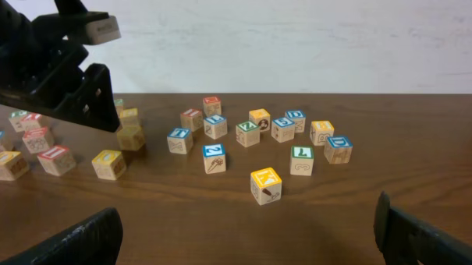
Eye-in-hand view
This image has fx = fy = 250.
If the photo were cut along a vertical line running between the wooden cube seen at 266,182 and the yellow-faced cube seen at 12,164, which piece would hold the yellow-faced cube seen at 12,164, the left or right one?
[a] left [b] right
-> a
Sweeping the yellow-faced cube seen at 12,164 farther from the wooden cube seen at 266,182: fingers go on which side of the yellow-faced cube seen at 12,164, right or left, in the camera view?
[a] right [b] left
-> a
